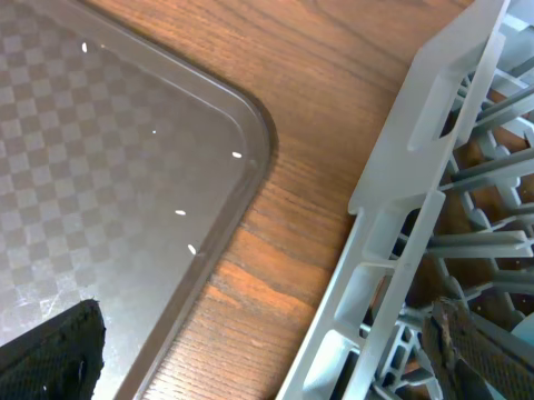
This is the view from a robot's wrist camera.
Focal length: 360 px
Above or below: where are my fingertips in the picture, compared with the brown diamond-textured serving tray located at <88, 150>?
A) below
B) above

A

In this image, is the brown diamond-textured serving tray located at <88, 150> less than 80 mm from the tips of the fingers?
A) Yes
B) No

B

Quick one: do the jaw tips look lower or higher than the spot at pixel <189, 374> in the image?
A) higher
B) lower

A

